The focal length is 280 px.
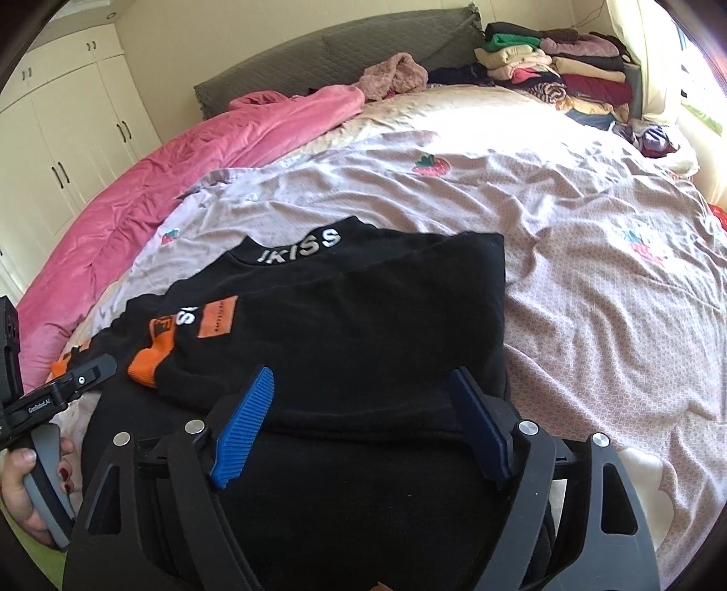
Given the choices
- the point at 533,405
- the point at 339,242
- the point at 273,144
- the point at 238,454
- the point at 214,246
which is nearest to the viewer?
the point at 238,454

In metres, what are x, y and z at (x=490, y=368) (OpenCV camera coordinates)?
(0.073, 0.039, 0.143)

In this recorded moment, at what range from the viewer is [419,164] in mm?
383

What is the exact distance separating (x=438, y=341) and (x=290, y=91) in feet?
6.796

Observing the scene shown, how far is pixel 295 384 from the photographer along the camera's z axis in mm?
176

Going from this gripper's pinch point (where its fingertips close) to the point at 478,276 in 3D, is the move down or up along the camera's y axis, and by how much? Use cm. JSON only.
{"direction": "up", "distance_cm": 5.2}

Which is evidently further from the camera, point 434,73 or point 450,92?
point 434,73

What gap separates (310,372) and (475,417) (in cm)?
12.4

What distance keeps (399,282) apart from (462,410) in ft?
0.417

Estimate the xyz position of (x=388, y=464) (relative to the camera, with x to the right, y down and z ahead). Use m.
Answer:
(0.014, 0.086, 0.126)

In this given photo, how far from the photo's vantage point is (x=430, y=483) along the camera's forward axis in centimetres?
11.3

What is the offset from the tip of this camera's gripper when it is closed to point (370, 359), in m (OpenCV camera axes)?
(0.004, 0.003, 0.048)

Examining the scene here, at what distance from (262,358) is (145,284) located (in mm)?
370

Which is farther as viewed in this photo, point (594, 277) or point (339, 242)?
point (339, 242)

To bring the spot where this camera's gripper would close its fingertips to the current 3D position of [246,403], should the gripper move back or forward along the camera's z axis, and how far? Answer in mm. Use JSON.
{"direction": "back", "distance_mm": 46}

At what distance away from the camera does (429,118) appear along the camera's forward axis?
0.649m

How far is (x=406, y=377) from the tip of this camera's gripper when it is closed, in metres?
0.042

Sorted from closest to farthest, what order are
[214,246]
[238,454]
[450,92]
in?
[238,454] → [214,246] → [450,92]

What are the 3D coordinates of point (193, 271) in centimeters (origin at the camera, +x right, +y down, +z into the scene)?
(-24.3, -3.9, 35.0)

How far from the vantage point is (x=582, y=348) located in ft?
0.458

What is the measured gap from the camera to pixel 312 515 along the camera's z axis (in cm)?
11.4

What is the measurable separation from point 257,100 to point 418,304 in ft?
4.808

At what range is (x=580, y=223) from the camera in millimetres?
194

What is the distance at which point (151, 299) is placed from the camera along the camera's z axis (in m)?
0.311

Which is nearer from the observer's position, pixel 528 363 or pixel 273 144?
pixel 528 363

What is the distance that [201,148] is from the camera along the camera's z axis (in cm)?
68.8

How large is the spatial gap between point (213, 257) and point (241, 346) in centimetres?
21.1
